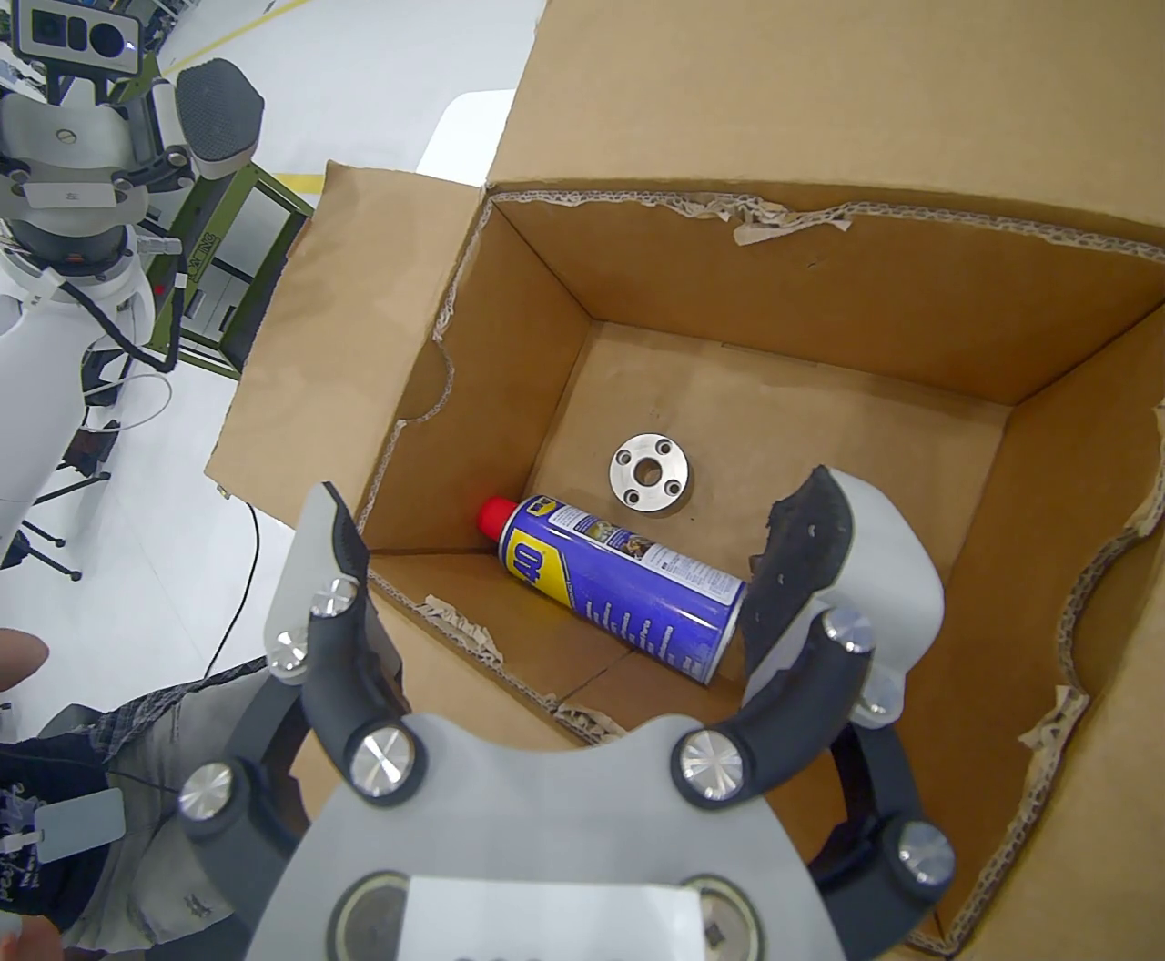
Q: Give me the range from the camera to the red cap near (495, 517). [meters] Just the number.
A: 0.332
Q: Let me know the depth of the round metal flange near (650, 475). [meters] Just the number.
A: 0.321
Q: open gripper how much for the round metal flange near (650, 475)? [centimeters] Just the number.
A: 6.0
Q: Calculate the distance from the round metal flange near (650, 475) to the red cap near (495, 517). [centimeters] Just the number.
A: 12.0
